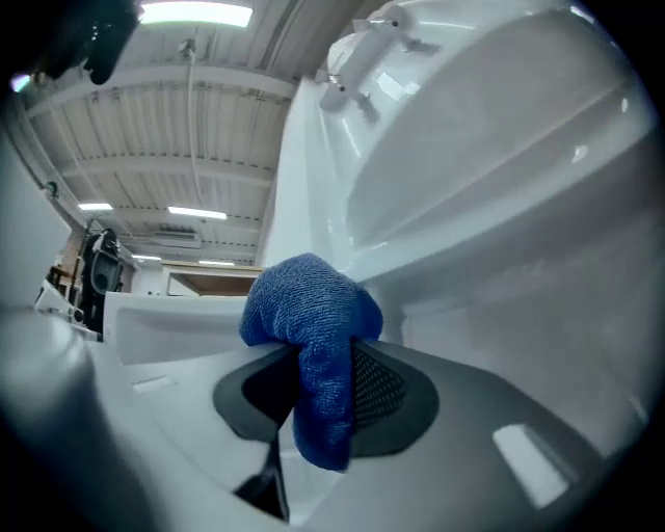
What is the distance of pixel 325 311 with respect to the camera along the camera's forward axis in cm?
8.2

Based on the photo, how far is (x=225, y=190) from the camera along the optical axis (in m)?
2.625

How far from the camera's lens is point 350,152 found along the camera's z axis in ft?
0.599

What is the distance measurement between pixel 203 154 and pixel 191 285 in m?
2.369

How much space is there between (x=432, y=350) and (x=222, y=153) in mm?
3252

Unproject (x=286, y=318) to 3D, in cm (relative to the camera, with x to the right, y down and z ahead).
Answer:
(-2.4, 3.1, 8.3)

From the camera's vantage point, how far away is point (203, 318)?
0.370ft

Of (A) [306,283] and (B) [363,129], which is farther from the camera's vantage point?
(B) [363,129]

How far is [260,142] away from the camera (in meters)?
2.020

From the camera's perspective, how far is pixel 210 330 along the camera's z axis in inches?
4.57

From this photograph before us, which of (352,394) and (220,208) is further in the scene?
(220,208)

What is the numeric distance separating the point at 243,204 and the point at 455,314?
149.46 inches

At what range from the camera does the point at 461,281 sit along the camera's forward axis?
0.282ft

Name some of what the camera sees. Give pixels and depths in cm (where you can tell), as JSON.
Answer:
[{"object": "white dispenser wall", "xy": [499, 156]}, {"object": "blue cloth", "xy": [317, 322], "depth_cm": 8.1}]

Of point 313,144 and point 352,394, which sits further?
point 313,144

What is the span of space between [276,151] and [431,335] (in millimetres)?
2995

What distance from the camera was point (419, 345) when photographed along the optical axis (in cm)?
12.1

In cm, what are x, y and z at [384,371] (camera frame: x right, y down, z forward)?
(2.5, 5.0, 6.2)
